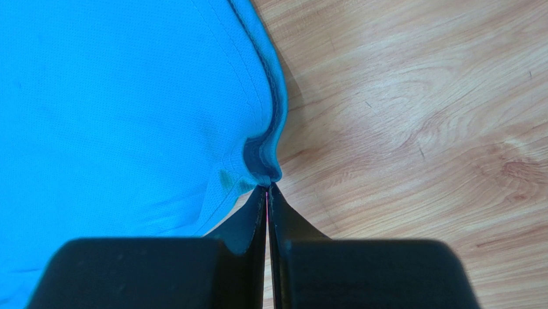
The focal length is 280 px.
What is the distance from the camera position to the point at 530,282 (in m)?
0.170

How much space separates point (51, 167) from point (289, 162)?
17.2cm

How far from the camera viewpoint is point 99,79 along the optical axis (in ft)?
0.557

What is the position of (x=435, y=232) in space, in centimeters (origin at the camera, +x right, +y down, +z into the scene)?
(9.7, 4.7, 17.0)

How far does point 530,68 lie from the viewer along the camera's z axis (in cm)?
13.5

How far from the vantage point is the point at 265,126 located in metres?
0.162

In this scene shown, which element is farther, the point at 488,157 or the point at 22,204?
the point at 22,204

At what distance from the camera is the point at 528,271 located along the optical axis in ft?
0.551

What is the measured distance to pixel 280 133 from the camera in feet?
0.537

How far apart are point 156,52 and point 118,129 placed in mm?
58

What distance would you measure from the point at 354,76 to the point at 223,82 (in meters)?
0.071

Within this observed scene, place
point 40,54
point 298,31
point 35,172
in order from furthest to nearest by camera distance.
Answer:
point 35,172
point 40,54
point 298,31

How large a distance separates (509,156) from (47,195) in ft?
0.992

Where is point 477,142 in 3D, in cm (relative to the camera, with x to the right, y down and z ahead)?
(10.8, -0.6, 15.0)

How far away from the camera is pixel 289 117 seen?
161 millimetres

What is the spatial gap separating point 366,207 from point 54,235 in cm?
23.8

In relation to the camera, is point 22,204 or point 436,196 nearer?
point 436,196

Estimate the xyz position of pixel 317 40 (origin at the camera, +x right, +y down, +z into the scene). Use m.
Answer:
(0.023, -0.059, 0.146)

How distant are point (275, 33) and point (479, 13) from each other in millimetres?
97

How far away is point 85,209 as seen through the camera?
0.678ft

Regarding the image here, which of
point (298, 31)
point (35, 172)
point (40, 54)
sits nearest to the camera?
point (298, 31)

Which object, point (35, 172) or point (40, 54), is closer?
point (40, 54)

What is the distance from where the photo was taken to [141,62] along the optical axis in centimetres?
16.2
